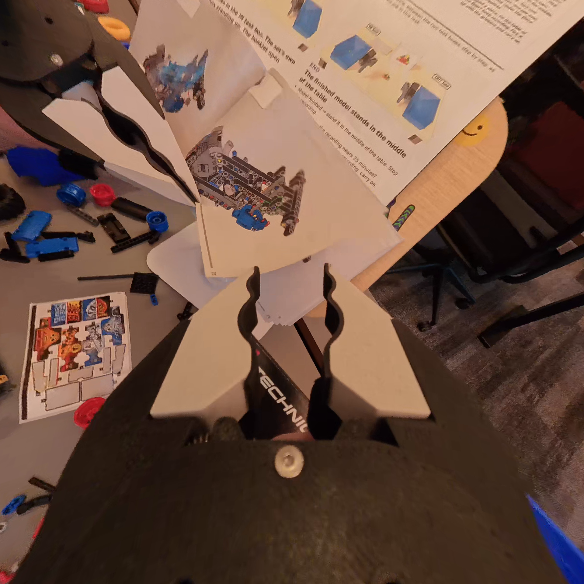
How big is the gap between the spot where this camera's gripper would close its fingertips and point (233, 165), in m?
0.123

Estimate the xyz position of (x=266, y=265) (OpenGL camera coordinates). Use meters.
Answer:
(-0.021, 0.022, -0.200)

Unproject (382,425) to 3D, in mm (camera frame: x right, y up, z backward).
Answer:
(23, -34, -63)

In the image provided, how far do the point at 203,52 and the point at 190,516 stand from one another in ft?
1.065

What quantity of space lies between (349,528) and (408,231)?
21.0 cm

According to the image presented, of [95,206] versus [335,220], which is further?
[95,206]

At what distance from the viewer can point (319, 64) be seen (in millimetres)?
214

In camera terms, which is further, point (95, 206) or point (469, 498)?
point (95, 206)

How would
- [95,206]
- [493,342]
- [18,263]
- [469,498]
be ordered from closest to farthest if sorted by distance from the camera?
[469,498], [18,263], [95,206], [493,342]

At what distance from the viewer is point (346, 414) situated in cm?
7.1

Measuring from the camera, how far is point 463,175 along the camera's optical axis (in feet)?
0.633

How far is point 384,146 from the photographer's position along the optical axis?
203 millimetres

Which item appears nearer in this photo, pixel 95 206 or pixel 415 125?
pixel 415 125

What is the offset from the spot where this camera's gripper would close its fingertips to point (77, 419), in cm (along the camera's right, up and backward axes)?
(-23.1, -15.2, -11.0)

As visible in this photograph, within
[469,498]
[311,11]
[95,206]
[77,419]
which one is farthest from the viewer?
[95,206]

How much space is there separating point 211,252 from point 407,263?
160.7 centimetres

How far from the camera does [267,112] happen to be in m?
0.208

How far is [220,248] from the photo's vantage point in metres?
0.199

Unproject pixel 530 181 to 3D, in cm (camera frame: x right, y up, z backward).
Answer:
(81.1, 37.8, -83.5)

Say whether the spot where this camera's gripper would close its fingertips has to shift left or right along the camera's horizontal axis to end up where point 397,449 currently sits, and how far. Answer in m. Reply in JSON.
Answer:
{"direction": "right", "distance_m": 0.022}

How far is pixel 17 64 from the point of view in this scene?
148 mm

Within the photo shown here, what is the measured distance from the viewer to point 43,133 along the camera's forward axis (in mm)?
156

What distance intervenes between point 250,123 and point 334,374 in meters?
0.223

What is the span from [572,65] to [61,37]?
3.634ft

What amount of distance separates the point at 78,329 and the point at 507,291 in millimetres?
2325

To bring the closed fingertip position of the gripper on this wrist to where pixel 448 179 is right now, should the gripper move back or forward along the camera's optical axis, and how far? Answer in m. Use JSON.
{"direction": "forward", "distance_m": 0.043}

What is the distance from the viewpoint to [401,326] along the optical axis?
0.294 ft
